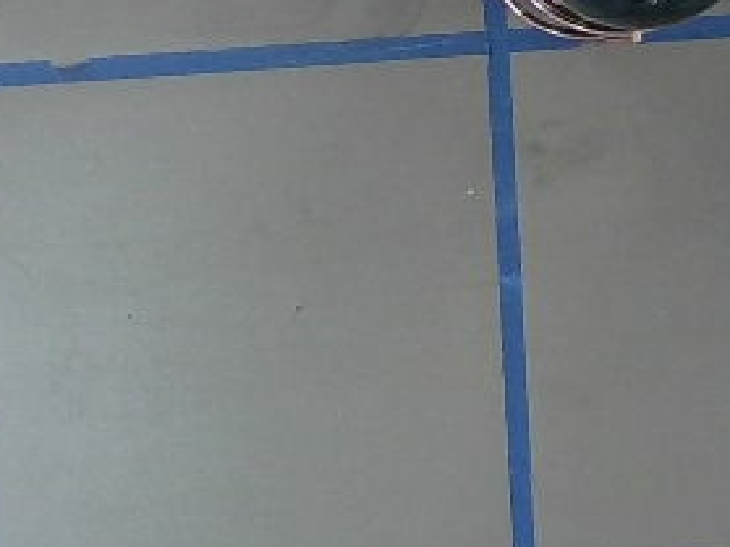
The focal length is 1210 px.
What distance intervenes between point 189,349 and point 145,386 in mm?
26

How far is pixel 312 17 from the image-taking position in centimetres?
50.9

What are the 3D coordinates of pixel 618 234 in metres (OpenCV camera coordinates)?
(0.110, -0.017, 0.521)

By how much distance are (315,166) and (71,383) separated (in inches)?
5.64

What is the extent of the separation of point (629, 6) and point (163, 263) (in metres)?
0.260

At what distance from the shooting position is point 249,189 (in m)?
0.524

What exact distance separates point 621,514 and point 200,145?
0.247 metres

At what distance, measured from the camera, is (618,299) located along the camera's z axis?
526mm

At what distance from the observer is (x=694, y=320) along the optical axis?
0.526 m

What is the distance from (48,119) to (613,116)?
0.242 m

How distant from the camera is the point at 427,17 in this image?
507 mm

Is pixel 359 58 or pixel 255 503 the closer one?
pixel 359 58

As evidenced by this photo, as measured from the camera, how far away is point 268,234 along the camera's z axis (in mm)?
527

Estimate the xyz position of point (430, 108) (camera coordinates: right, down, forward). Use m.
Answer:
(0.028, -0.071, 0.514)

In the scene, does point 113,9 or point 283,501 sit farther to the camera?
point 283,501

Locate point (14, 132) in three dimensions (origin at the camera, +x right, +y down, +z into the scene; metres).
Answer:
(-0.149, -0.061, 0.523)

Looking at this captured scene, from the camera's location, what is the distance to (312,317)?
53.3 cm

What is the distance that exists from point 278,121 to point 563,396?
0.173 meters

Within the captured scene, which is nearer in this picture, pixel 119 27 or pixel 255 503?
pixel 119 27

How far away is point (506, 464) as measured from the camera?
0.542 m

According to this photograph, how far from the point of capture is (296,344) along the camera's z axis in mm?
535
